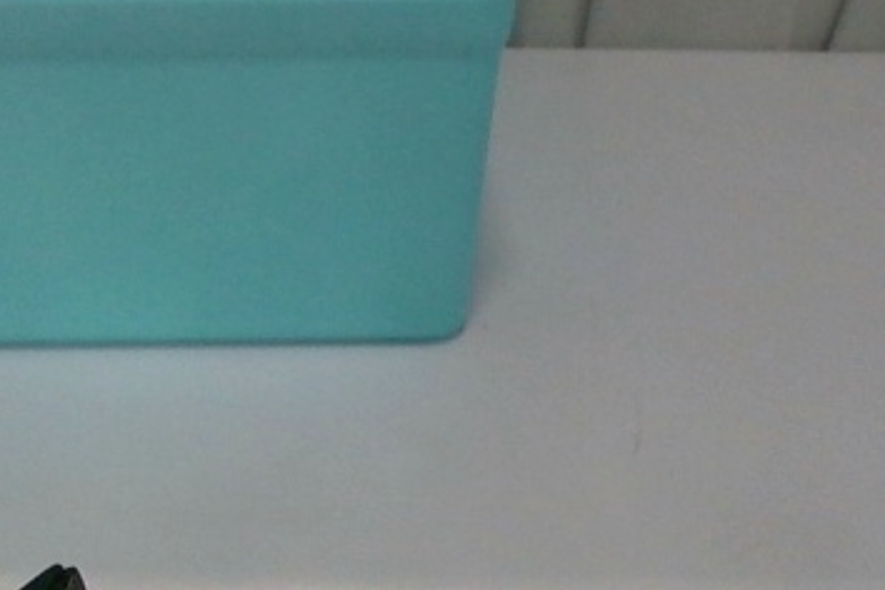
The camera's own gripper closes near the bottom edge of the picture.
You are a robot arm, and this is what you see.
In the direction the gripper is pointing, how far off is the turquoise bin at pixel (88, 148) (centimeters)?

approximately 20.5cm

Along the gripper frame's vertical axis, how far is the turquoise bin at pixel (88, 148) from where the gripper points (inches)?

down by 0.8in

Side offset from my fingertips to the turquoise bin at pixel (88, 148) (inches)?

left by 3.7in

